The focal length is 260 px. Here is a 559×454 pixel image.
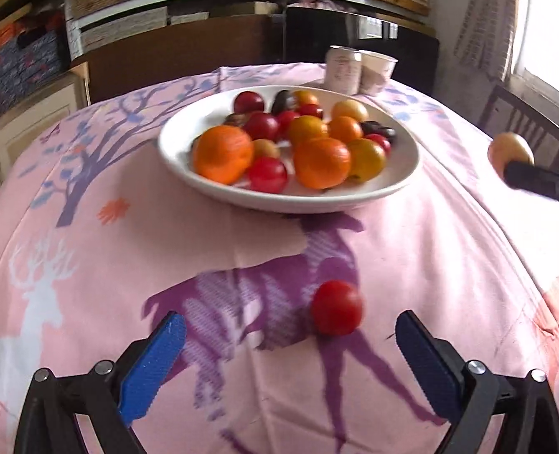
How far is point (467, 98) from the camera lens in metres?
1.073

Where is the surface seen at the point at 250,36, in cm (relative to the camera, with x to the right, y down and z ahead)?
(-13.3, -83.4, 89.1)

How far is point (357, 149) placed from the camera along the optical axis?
0.634 feet

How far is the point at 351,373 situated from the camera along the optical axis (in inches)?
4.59

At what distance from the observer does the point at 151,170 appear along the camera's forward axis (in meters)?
0.232

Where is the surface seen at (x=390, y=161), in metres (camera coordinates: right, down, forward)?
(0.109, -0.066, 0.234)

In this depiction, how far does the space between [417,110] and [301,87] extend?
221 millimetres

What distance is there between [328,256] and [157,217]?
0.135 metres

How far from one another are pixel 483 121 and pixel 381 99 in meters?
0.600

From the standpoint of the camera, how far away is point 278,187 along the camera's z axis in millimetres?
183

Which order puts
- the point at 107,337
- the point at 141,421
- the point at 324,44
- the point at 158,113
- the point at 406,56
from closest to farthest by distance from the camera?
the point at 141,421
the point at 107,337
the point at 158,113
the point at 324,44
the point at 406,56

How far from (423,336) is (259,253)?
4.51 inches

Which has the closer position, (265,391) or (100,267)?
(265,391)

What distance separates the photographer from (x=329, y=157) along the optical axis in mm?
176

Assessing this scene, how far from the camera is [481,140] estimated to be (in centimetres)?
32.2

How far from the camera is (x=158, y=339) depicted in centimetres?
8.3

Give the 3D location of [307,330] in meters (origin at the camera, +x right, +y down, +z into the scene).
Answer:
(0.015, 0.057, 0.134)

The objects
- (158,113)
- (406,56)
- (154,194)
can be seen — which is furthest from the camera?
(406,56)

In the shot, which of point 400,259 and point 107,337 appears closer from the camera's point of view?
point 107,337

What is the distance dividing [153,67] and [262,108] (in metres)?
0.928

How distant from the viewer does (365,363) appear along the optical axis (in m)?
0.120

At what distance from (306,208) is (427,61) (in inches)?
61.33

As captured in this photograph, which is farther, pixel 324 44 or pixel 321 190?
pixel 324 44
